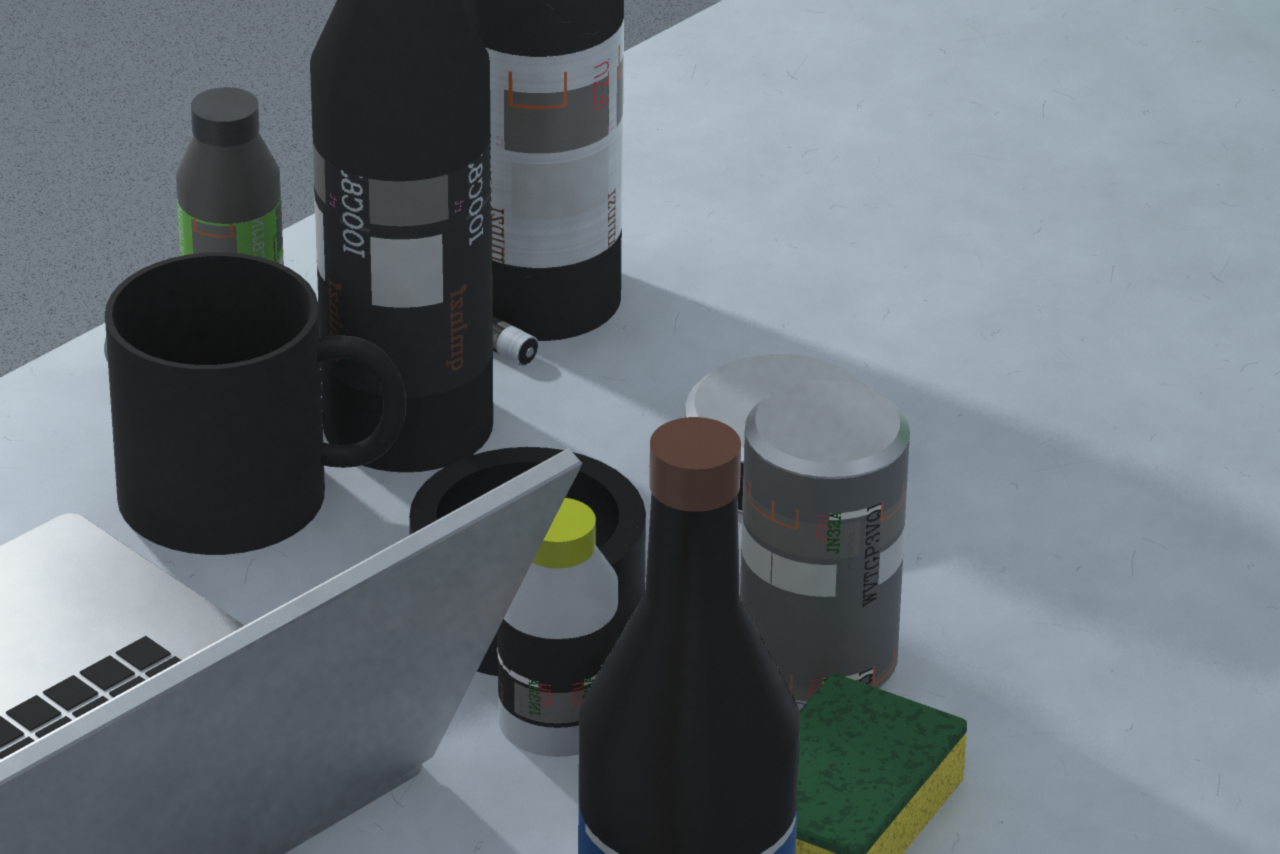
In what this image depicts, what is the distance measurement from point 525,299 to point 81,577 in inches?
10.66

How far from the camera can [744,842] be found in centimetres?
155.7

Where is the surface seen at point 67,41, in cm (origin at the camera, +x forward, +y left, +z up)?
(363.8, 45.5, 30.7)

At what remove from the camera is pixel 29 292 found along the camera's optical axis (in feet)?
10.95

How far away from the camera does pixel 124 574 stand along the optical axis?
1.92 metres

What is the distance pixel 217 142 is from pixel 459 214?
0.14 meters

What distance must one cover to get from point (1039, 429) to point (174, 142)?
158.3cm

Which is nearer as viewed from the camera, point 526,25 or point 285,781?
point 285,781

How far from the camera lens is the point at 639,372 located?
2.07 metres

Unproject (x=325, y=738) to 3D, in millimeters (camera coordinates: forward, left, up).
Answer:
(1719, 118, -117)

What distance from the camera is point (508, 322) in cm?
209.0

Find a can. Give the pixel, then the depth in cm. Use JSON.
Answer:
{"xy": [825, 531], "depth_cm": 181.9}

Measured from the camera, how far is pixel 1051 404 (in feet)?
6.74

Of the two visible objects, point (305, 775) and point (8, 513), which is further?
point (8, 513)

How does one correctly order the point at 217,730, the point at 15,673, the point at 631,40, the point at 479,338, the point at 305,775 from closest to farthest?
the point at 217,730 → the point at 305,775 → the point at 15,673 → the point at 479,338 → the point at 631,40

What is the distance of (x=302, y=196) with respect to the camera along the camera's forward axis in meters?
3.45

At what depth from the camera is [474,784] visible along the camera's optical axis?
1830 millimetres

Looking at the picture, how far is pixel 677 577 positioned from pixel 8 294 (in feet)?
6.19
